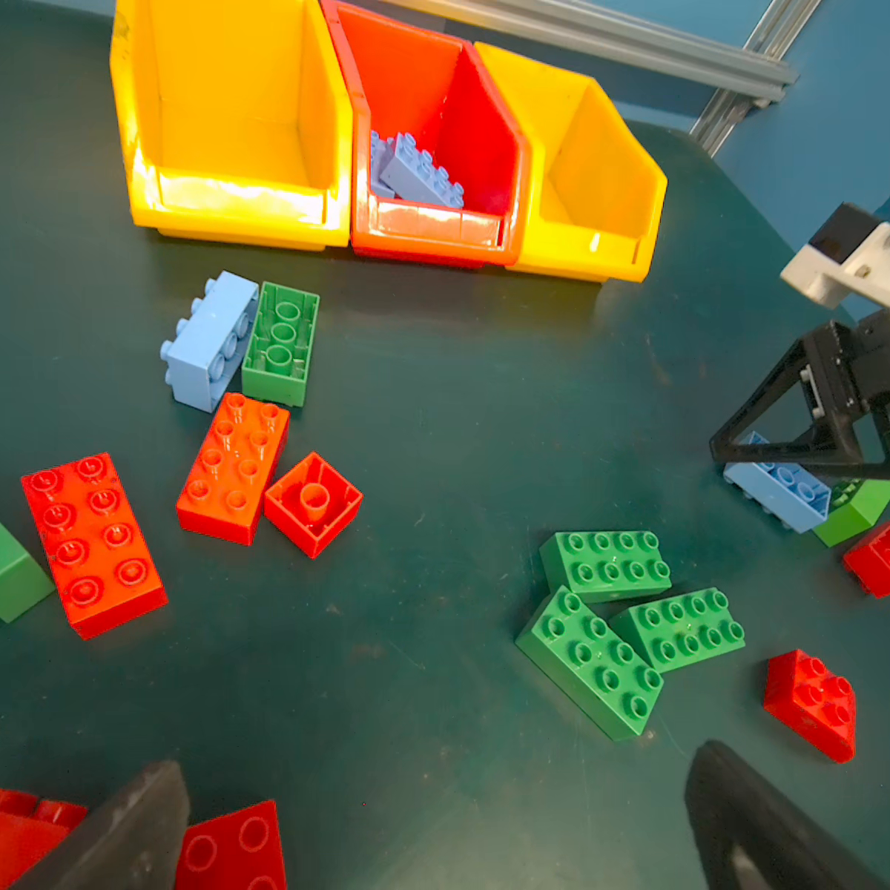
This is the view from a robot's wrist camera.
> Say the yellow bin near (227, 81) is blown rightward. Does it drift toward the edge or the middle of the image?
The middle.
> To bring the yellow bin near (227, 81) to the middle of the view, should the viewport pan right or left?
Left.
